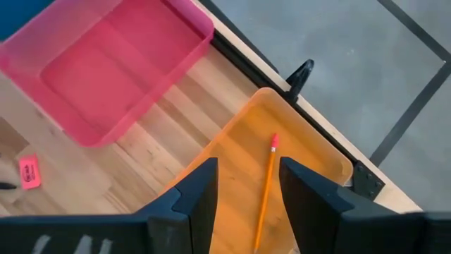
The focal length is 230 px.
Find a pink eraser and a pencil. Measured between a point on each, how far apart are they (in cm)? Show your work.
Pink eraser: pixel (30, 176), depth ≈ 34.5 cm
Pencil: pixel (275, 143), depth ≈ 38.6 cm
Gap across the image ≈ 38.3 cm
Depth gap = 38.6 − 34.5 = 4.1 cm
Total distance = √(gap across the image² + depth gap²) = √(38.3² + 4.1²) = 38.5 cm
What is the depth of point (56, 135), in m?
0.359
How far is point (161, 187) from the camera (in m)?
0.368
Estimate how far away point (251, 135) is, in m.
0.391
